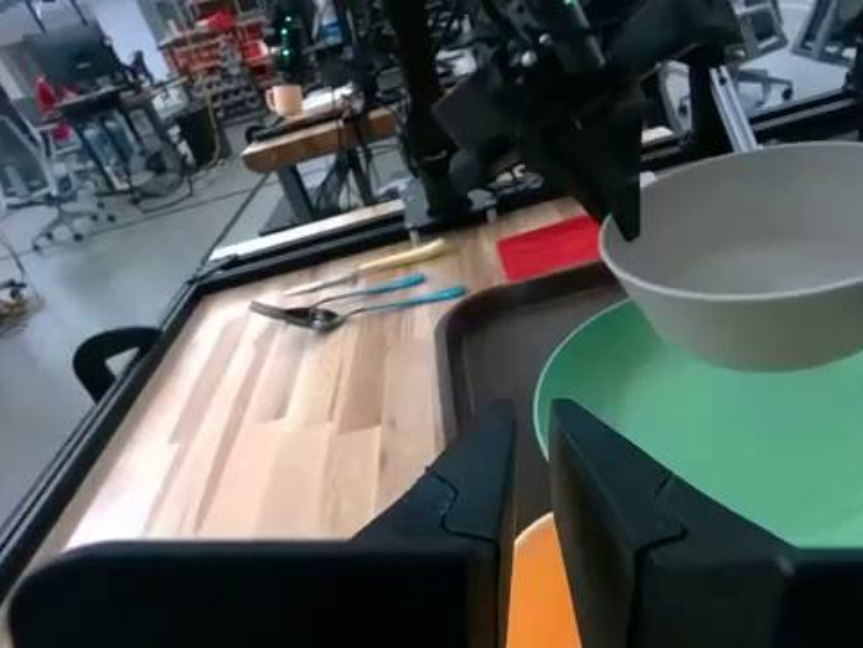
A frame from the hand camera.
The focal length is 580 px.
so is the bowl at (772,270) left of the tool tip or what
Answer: no
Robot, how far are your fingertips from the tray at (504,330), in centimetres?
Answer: 44.4 cm
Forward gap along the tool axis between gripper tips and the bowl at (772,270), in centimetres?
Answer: 23.9 cm
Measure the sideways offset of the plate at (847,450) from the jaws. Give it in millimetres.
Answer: right 202 mm
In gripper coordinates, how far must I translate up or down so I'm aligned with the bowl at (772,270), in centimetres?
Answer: down 2.9 cm
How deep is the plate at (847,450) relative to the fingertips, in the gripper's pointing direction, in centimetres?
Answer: 19.9 cm
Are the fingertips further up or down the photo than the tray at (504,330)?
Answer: down
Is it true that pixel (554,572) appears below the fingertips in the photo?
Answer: yes
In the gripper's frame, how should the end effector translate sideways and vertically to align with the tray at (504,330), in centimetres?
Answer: right 0.6 cm and down 13.5 cm
